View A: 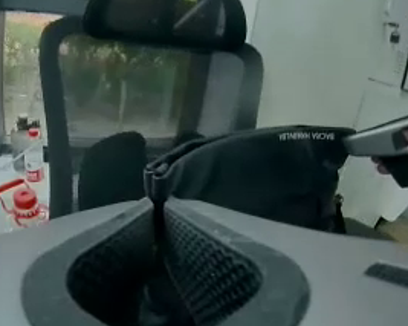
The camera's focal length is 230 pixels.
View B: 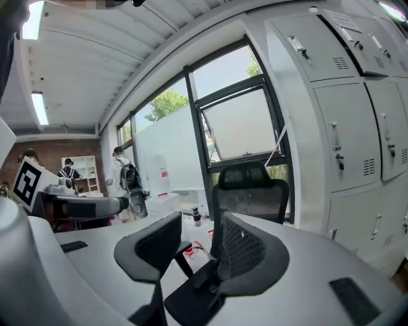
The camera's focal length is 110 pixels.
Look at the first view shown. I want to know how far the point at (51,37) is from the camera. Looks like 33.1 centimeters.
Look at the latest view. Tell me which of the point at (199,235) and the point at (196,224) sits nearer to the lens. The nearer one is the point at (199,235).
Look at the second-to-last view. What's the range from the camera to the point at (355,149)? Looks like 27.6 centimeters.
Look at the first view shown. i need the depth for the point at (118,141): Close to 42.1 centimeters.
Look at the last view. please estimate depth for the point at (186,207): I'd say 172.0 centimeters.
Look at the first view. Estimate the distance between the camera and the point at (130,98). Roughly 43.7 centimeters.
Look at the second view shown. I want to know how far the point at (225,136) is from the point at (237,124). Looks like 20.3 centimeters.
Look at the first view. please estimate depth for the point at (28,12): 57.4 centimeters.
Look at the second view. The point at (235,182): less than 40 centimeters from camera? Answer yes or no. No
